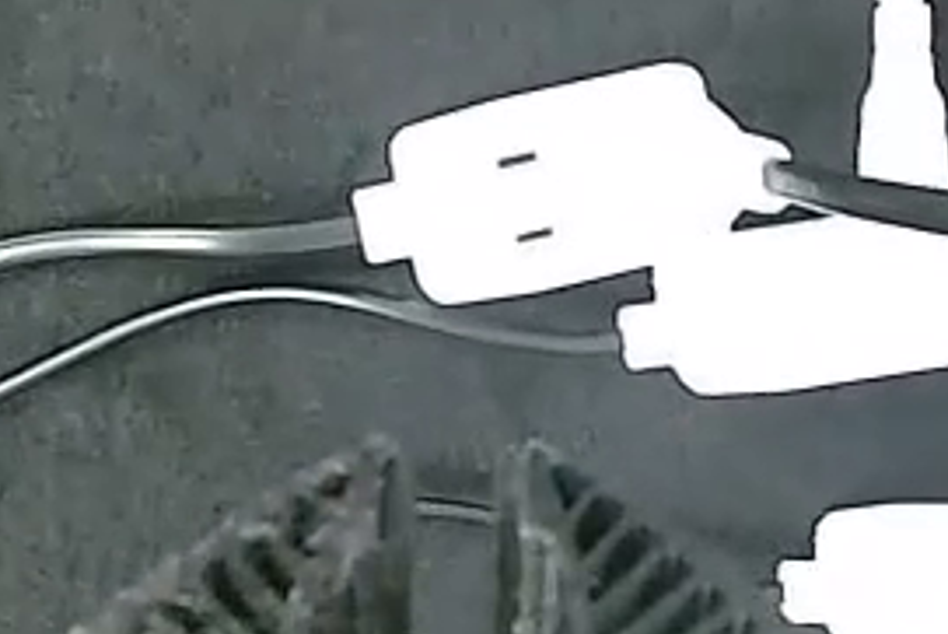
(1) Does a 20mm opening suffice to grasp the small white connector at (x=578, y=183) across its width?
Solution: no
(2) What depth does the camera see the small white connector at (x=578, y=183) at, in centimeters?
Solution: 24.9cm
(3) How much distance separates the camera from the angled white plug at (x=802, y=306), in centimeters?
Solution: 25.5cm
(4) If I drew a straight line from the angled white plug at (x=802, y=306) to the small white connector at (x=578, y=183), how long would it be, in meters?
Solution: 0.042m
